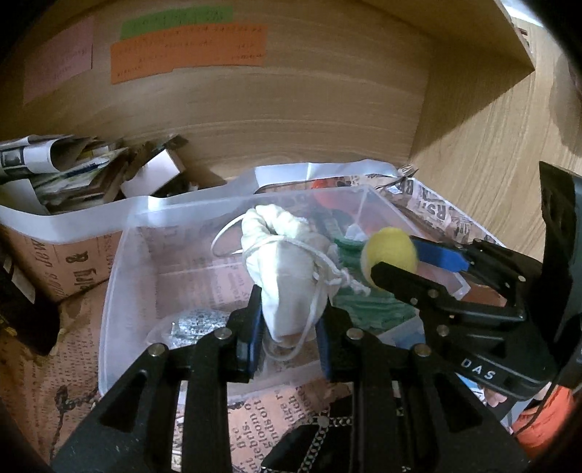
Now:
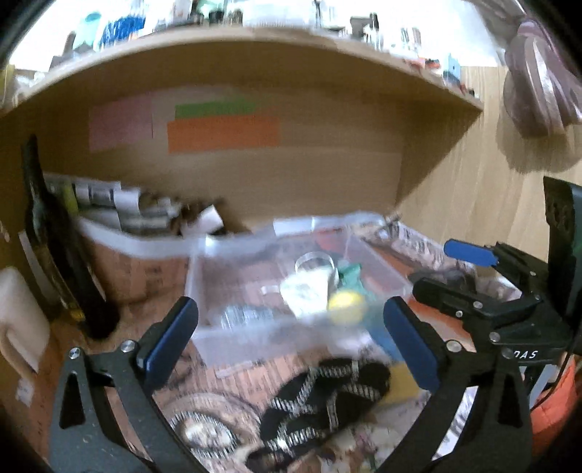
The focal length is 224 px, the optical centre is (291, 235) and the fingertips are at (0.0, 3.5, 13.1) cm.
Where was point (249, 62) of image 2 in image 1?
out of view
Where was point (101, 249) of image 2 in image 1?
[14, 235]
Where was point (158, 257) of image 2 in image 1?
[76, 238]
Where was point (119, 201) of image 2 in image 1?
[29, 161]
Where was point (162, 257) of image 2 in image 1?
[83, 237]
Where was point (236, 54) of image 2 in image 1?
out of view
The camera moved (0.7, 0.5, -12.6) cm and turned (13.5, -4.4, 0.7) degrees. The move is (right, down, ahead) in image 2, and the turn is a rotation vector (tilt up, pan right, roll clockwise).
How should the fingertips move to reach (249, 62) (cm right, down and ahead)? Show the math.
Match in image 1: out of view, so can't triangulate
Depth by eye: about 21.4 cm
Right of the camera: about -5.2 cm
Down from the camera: about -21.5 cm
From the fingertips = (right, down, depth) - fingertips = (-5.2, -21.5, 21.4) - (0.0, 3.5, 13.1) = (-5.2, -25.0, 8.3) cm
Would the fingertips close on that exact spot? no
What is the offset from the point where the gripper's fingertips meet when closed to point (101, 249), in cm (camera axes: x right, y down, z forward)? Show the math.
Match in image 1: (14, 235)
Lens distortion: too large to triangulate
Depth by eye: about 21.5 cm
Right of the camera: about -25.2 cm
Down from the camera: about 1.8 cm
From the fingertips = (right, down, depth) - fingertips = (-25.2, 1.8, 21.5) - (0.0, 3.5, 13.1) = (-25.2, -1.7, 8.4) cm
Would the fingertips close on that exact spot? no
